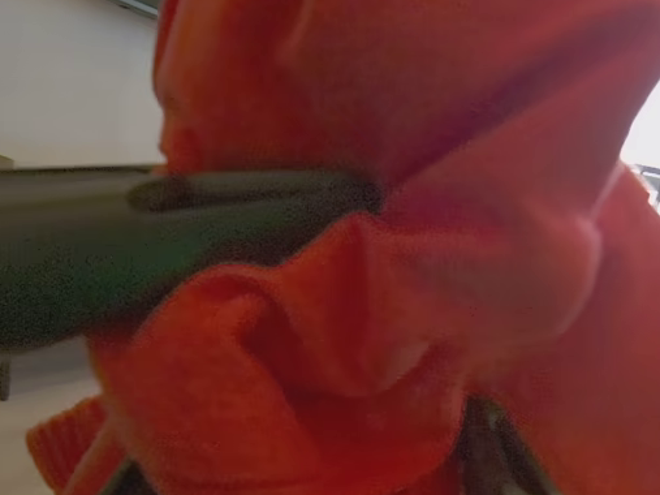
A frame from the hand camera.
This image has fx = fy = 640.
The spot at x=27, y=99 closer than 3 ft to the lens? Reply YES or NO.
NO.
So how far away from us is the spot at x=112, y=90 in this picture?
~5.8 ft.
From the camera, how far is the spot at x=46, y=44?
~5.2 ft.
